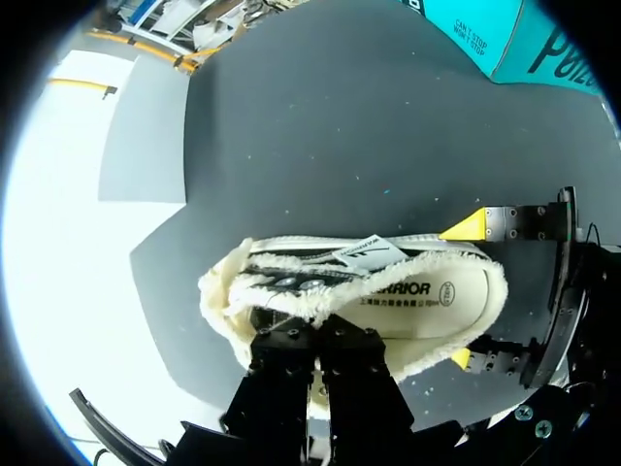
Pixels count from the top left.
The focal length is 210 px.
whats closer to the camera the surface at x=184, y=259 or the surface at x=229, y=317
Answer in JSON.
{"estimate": "surface at x=229, y=317"}

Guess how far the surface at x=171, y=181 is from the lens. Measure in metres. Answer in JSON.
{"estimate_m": 0.226}

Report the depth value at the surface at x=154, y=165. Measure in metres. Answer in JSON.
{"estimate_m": 0.199}

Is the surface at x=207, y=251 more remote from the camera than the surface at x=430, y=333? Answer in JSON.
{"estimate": true}

